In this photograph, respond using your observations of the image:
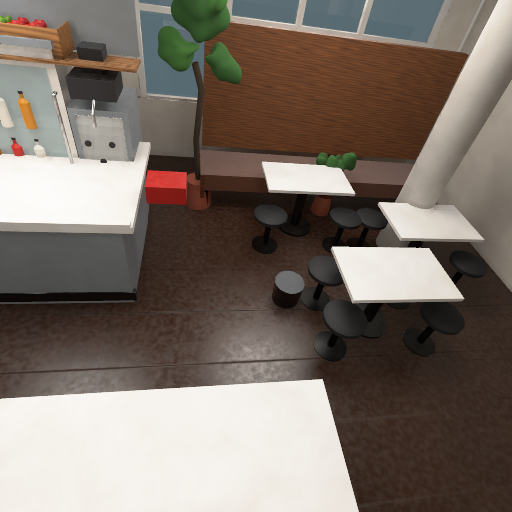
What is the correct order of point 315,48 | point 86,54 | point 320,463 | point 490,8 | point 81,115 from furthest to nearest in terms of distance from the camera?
1. point 490,8
2. point 315,48
3. point 81,115
4. point 86,54
5. point 320,463

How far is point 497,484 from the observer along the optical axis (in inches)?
98.64

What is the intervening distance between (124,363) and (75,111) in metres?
2.142

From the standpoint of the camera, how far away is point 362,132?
4660 mm

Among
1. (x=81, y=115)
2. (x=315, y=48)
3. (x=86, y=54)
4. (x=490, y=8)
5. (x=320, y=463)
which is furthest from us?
(x=490, y=8)

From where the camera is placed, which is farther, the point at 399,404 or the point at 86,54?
the point at 399,404

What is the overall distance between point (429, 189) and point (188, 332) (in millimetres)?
2894

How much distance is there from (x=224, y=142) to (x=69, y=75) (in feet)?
7.138

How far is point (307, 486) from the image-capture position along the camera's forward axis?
5.431ft

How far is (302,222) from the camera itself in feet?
14.533

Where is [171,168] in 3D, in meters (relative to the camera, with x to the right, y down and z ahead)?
(-1.266, -1.311, 5.018)

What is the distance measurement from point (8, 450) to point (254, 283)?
94.76 inches

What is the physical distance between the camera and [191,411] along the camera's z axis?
1.834 m

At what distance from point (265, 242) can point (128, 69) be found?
86.52 inches

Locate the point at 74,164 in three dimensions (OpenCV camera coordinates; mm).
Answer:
(-1632, -823, 3012)

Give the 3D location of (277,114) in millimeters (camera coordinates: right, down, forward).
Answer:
(278, -1832, 4336)

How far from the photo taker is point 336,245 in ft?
13.744

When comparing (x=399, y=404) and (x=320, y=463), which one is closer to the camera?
(x=320, y=463)

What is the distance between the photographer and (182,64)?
3199mm

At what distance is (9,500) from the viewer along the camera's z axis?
1.467m

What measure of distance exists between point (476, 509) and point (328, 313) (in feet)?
5.510

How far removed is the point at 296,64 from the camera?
3.945m

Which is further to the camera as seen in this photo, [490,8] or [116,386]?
[490,8]
